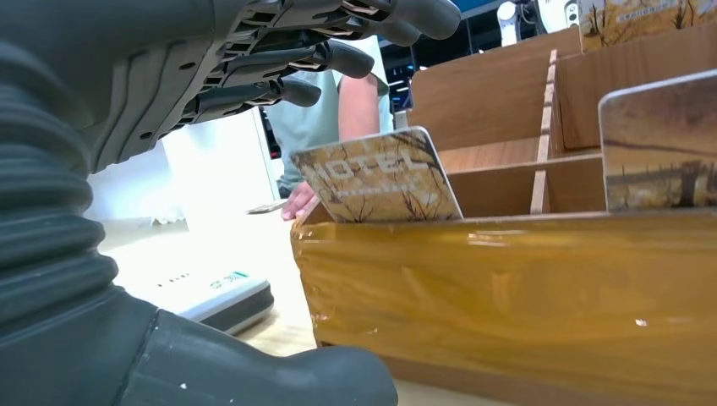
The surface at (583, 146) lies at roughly 18.9 cm from the camera.
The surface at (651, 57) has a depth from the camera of 16.5 cm.
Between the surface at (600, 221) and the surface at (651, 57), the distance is 12.5 cm.
